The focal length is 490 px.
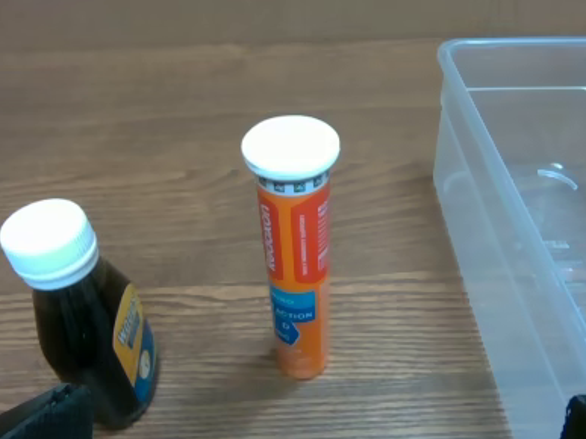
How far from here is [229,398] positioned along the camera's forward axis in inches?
9.70

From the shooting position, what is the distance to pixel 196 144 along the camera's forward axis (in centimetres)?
42.5

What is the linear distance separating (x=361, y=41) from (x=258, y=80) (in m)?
0.149

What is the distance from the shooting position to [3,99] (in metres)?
0.499

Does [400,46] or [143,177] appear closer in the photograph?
[143,177]

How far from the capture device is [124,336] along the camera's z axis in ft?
0.703

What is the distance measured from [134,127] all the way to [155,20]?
7.24 inches

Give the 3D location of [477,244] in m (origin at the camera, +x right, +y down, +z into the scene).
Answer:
(0.103, 0.014, 0.266)

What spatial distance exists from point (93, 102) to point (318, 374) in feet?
1.199

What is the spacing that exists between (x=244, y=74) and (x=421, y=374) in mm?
375

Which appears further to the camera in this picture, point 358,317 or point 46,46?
point 46,46

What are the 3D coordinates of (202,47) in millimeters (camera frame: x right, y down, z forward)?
(-102, -194, 574)

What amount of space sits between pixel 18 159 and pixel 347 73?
314 mm

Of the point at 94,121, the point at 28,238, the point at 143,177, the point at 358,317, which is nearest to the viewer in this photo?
the point at 28,238

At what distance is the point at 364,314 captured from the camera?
28.1cm

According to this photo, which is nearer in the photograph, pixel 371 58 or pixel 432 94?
pixel 432 94

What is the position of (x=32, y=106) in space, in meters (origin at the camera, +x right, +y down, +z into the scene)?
(-0.246, -0.106, 0.486)

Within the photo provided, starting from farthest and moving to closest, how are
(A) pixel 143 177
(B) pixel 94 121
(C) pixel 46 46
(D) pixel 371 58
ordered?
(C) pixel 46 46, (D) pixel 371 58, (B) pixel 94 121, (A) pixel 143 177

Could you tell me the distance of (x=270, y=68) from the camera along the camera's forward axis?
1.734ft

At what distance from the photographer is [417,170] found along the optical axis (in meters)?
0.384

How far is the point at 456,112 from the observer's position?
0.917ft

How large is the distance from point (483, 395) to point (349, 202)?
16.7 centimetres

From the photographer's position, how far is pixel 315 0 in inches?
21.78
